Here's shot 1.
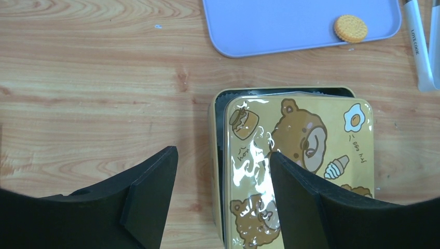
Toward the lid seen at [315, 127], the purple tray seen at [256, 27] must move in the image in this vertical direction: down.
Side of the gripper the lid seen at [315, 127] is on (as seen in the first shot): right
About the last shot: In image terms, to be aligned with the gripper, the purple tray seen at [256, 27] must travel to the left.
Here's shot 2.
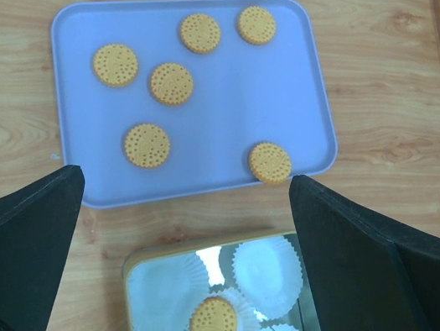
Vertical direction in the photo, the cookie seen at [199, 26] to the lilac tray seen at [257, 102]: down.
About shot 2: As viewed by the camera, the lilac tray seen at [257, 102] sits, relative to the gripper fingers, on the right.
